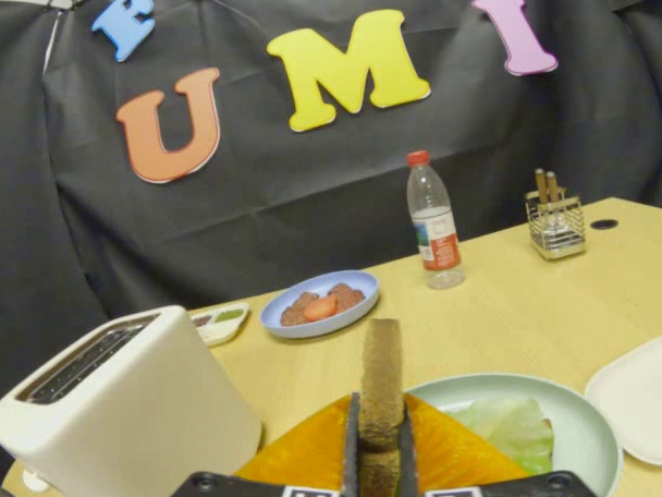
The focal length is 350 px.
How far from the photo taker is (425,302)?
19.66 inches

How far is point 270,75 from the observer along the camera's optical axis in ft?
2.61

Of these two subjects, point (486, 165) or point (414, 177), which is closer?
point (414, 177)

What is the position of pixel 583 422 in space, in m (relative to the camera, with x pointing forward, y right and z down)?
(0.167, 0.167, 0.144)

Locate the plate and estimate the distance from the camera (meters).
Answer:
(589, 441), 0.148 meters

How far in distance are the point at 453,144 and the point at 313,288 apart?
0.52 meters

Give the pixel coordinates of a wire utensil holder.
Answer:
(556, 221)

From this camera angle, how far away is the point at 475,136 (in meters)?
0.78

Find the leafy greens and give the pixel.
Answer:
[513, 425]

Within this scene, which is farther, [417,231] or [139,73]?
[139,73]

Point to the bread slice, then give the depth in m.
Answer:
[380,409], 0.117 m

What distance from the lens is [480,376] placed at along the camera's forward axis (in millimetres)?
251

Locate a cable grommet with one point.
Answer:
(603, 225)

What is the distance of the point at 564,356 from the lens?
26.5 centimetres

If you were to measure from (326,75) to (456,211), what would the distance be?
522mm

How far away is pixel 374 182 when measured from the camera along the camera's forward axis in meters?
0.83

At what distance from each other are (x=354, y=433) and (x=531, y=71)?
39.36 inches

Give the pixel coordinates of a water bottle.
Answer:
(434, 223)

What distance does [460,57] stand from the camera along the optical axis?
0.73 metres

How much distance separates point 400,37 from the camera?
2.430 feet

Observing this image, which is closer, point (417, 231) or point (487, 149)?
point (417, 231)

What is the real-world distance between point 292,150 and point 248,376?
0.62 meters

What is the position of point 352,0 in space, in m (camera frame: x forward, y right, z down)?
(0.720, 0.017, -0.768)
